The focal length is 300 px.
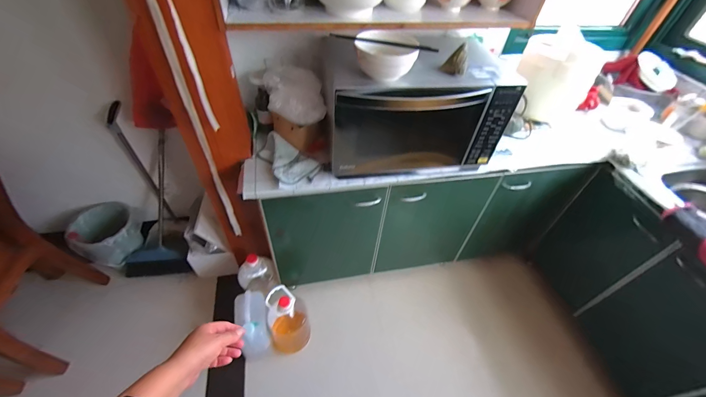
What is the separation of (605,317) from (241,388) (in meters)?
1.44

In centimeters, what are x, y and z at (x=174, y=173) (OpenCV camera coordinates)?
(-83.6, -11.6, 141.9)

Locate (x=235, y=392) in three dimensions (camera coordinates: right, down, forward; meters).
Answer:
(-0.442, 0.728, 1.138)

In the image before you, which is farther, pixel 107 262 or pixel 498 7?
pixel 107 262

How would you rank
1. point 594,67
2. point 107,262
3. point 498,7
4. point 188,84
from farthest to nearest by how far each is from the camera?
point 107,262, point 594,67, point 498,7, point 188,84

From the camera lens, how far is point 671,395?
3.284 ft

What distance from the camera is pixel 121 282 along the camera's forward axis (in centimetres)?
149.1

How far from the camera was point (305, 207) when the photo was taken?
1.31 meters

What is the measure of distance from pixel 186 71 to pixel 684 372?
168.4 centimetres

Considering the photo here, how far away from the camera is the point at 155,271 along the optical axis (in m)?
1.49

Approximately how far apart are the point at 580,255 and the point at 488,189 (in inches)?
21.54

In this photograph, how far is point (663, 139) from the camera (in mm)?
1062

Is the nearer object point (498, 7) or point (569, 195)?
point (498, 7)

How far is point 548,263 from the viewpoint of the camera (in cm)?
142.4

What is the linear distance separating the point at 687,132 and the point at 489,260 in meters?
0.90

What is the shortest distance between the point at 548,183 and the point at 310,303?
1.10 meters

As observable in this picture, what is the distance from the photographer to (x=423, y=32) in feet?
2.54

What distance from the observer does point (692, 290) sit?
903 millimetres

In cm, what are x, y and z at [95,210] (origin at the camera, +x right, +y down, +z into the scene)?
(-123.7, 5.8, 145.7)

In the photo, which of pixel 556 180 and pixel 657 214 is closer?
pixel 657 214

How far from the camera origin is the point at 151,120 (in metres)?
1.16

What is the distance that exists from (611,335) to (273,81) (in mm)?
1538

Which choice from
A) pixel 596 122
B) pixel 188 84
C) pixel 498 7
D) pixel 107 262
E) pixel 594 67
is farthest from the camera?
pixel 107 262
